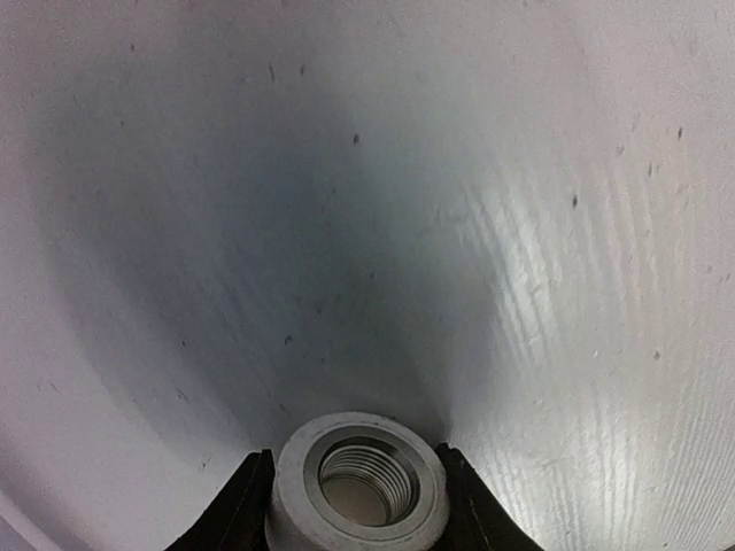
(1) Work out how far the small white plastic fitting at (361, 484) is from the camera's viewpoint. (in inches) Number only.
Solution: 3.4
